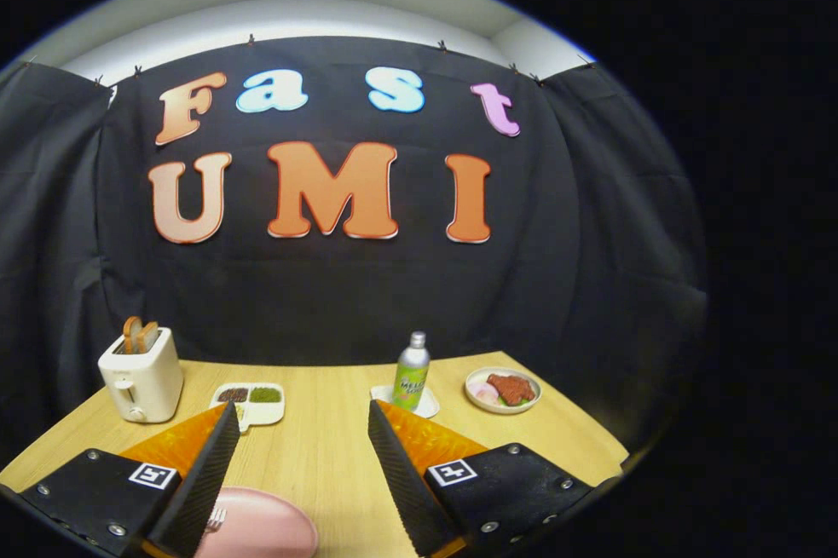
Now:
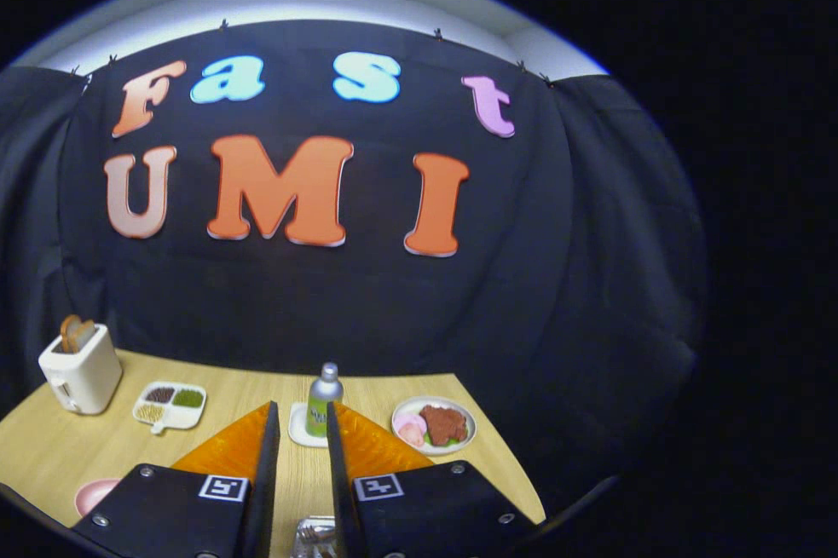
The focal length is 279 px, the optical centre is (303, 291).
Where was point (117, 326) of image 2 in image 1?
hidden
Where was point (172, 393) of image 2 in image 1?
[246, 392]
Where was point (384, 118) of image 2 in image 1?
[416, 125]
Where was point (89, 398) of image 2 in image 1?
[158, 402]
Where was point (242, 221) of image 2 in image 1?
[303, 220]
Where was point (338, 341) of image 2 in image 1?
[397, 328]
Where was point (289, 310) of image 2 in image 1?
[350, 303]
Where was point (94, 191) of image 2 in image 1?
[135, 200]
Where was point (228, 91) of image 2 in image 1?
[274, 102]
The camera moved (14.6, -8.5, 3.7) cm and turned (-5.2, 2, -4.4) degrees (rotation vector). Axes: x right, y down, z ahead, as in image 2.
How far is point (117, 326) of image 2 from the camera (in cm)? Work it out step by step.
Same point in image 1: hidden, so can't triangulate
Depth: about 89.9 cm
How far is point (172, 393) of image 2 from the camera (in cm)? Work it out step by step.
Same point in image 1: (246, 392)
Lens distortion: too large to triangulate
Depth: about 57.1 cm
